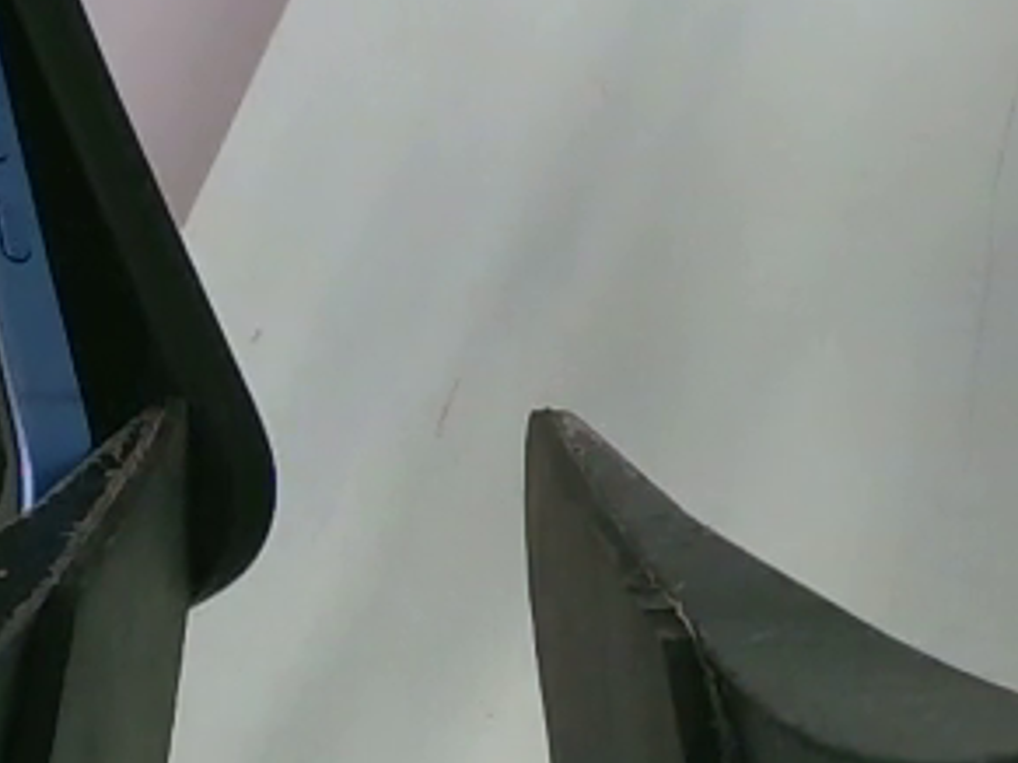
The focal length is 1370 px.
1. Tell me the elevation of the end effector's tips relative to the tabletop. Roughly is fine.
27 centimetres.
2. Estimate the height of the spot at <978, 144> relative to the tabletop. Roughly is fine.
0 centimetres.
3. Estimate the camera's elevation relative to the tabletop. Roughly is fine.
37 centimetres.
